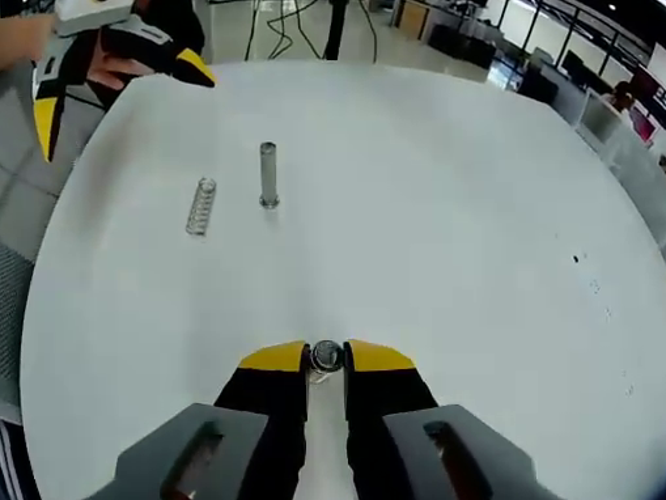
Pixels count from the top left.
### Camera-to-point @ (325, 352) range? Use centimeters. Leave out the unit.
12.5

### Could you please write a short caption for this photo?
A yellow-tipped gripper holds a small metal part over a white table with small metal parts on it.

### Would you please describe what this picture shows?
A gripper with yellow-tipped jaws holds a small metal part above a white table where a spring and a metal pin lie, while another yellow-tipped gripper is at the upper left and an office area is in the background.

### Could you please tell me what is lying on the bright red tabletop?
The tabletop is actually white, and a spring and a metal pin are lying on it.

